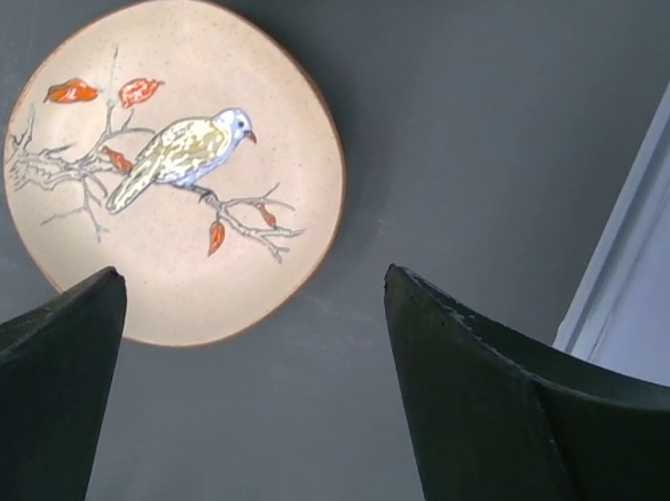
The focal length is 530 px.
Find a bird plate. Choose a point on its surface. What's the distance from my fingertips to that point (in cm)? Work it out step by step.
Where the fingertips would meet: at (254, 280), depth ~ 14.9 cm
Bird plate: at (174, 171), depth ~ 32.0 cm
Forward = object depth - fingertip depth = 32.0 - 14.9 = 17.1 cm
Right of the fingertips ~ -5.3 cm
Down from the fingertips ~ -4.3 cm
Distance = sqrt(forward**2 + right**2 + down**2) = sqrt(17.1**2 + (-5.3)**2 + (-4.3)**2) = 18.4 cm
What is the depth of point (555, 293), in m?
0.33
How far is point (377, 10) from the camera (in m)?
0.32
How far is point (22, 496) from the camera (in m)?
0.09
